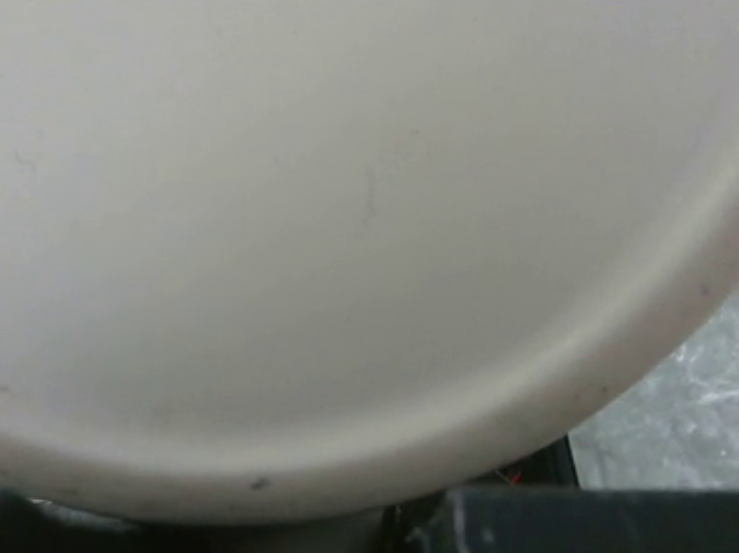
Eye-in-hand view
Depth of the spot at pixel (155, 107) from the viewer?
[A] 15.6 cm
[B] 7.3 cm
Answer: B
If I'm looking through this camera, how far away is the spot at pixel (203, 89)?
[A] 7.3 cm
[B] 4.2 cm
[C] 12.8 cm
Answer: A
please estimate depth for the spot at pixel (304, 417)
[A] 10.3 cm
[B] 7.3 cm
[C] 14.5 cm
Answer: B
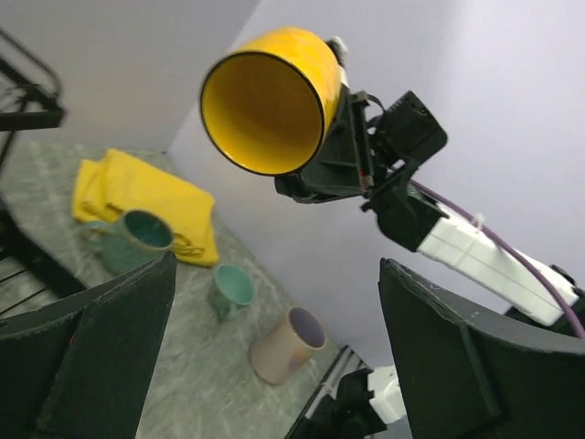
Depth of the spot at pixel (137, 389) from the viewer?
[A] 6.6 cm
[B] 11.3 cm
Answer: B
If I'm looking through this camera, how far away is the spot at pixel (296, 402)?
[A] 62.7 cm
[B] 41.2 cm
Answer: A
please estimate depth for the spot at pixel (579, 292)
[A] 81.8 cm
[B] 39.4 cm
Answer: B
